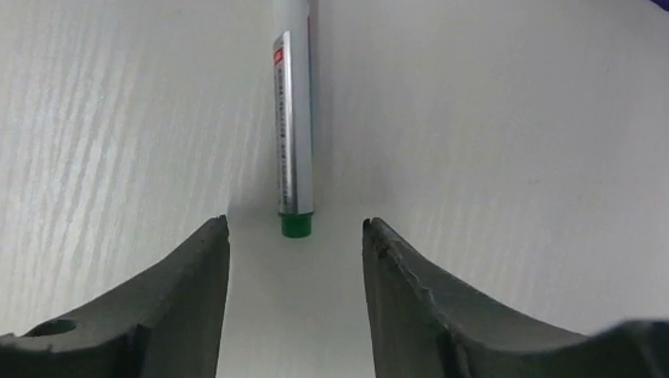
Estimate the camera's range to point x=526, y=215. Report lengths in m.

About 0.168 meters.

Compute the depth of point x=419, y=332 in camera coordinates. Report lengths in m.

0.074 meters.

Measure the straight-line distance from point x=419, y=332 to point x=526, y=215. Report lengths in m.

I'd say 0.105 meters.

